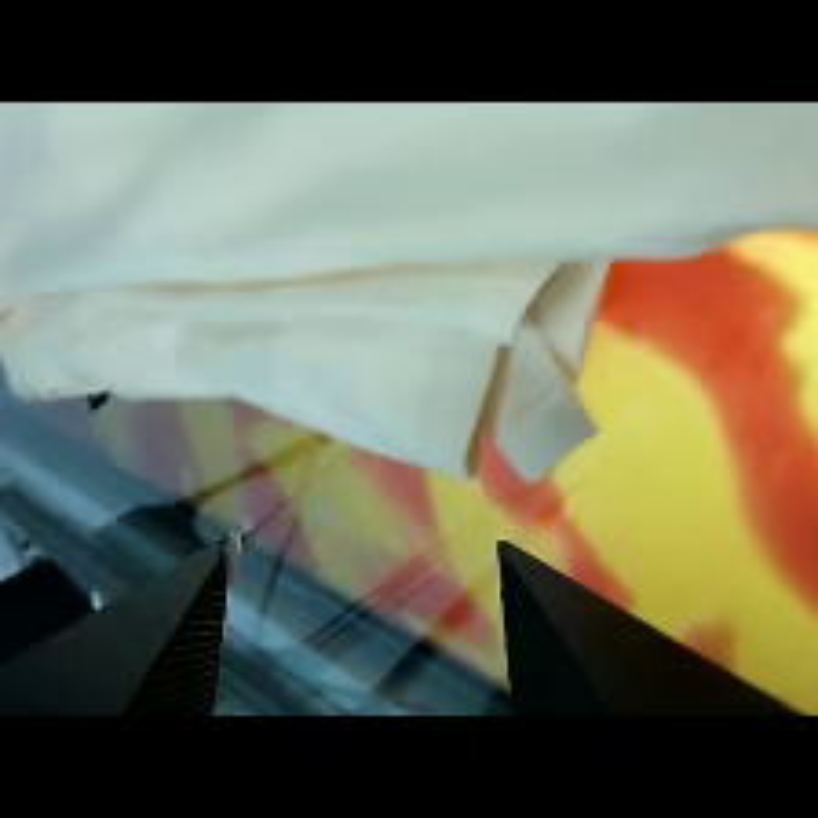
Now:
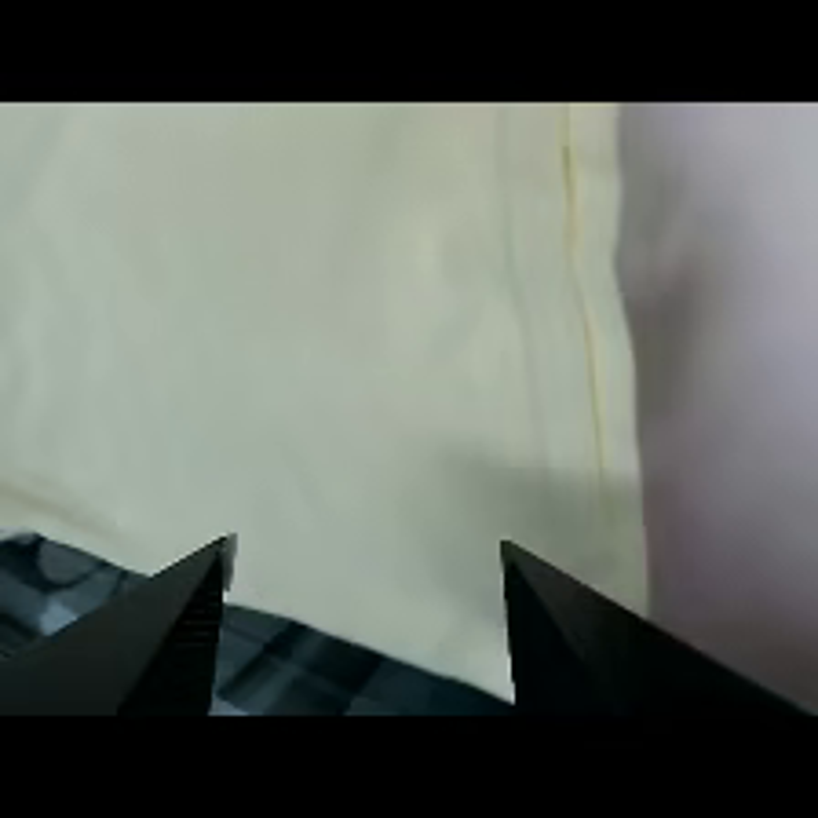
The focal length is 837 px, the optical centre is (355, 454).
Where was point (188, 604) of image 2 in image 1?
on the gripper
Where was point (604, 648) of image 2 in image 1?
on the gripper
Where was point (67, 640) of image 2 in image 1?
on the gripper
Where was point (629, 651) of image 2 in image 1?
on the gripper
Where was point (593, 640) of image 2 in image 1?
on the gripper
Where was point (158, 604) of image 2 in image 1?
on the gripper
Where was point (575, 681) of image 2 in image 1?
on the gripper
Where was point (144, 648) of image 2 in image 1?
on the gripper
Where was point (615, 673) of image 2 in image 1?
on the gripper
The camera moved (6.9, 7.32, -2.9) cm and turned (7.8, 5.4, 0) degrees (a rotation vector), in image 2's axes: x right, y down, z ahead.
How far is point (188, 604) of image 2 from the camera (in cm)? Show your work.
Same point in image 1: it moves with the camera, so can't triangulate
Depth ≈ 15.6 cm
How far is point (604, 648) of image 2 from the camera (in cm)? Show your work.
Same point in image 1: it moves with the camera, so can't triangulate
Depth ≈ 14.9 cm
